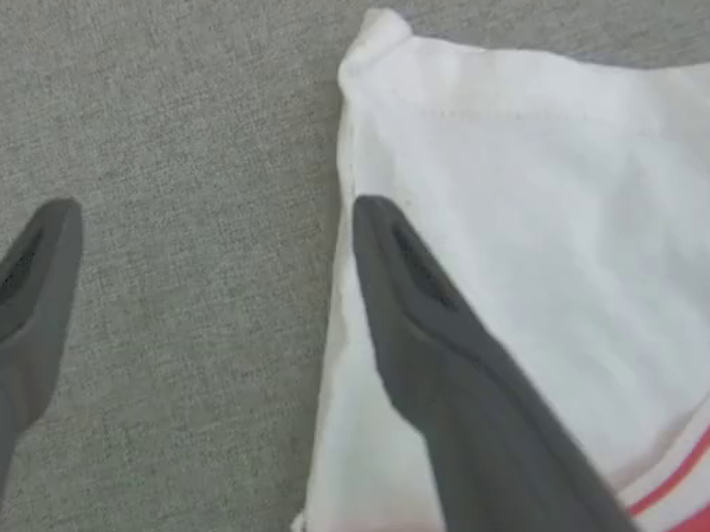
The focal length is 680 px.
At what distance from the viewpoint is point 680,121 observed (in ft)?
0.614

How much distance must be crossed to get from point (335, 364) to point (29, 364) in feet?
0.329

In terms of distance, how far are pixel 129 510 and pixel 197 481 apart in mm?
19

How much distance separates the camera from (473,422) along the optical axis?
7.5 centimetres

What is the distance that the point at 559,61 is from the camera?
0.187 meters

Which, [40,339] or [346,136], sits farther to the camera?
[346,136]

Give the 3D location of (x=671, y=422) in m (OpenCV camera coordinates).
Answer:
(0.071, 0.035, 0.181)

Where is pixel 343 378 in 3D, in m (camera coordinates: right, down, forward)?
(-0.003, 0.027, 0.172)

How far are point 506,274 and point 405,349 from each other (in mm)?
98

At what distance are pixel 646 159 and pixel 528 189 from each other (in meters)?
0.029

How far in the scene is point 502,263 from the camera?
17.9 centimetres

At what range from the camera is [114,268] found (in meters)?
0.176

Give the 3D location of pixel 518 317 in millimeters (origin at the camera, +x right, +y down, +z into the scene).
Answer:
(38, 11, 178)

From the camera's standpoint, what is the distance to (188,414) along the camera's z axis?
0.174 metres

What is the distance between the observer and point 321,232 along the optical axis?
182 mm

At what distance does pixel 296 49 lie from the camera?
18.9 centimetres

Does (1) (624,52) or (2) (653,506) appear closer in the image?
(2) (653,506)

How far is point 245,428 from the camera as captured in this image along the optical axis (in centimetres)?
17.5

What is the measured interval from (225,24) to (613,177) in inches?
4.31

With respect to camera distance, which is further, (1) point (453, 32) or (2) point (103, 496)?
(1) point (453, 32)

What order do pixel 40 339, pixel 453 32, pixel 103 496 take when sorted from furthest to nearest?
pixel 453 32 > pixel 103 496 > pixel 40 339

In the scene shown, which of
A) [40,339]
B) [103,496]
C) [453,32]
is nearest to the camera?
[40,339]

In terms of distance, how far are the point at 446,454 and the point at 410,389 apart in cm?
1.0
